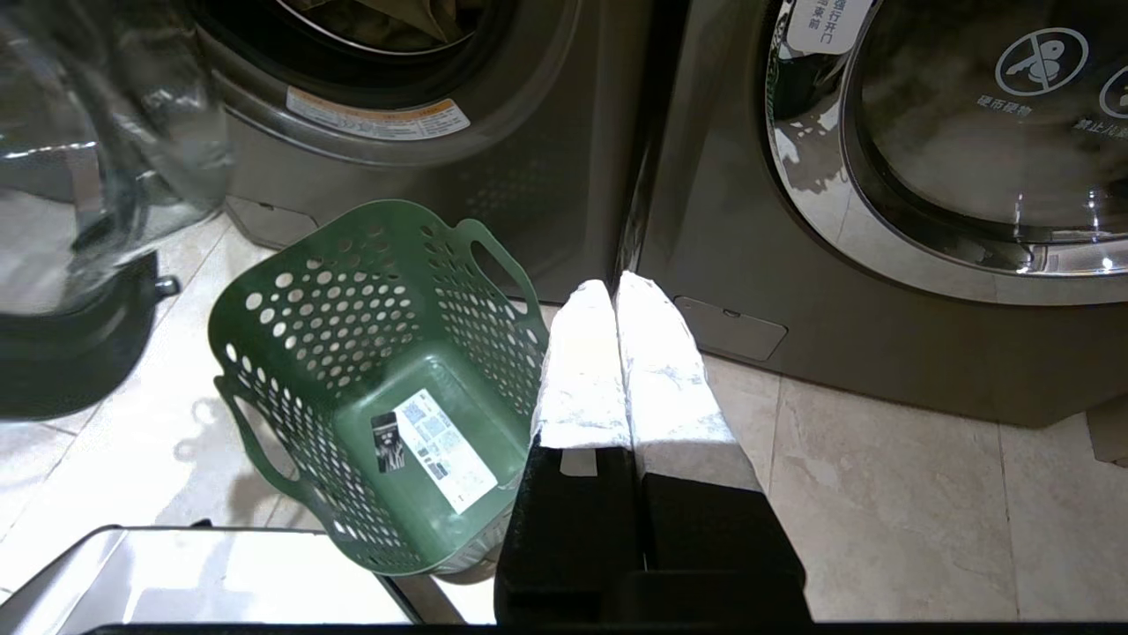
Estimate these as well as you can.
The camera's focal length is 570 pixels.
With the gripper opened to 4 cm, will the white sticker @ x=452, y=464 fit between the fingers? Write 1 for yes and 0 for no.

0

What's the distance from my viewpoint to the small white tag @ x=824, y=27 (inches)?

about 17.3 in

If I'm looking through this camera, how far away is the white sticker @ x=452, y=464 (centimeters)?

about 84.0 cm

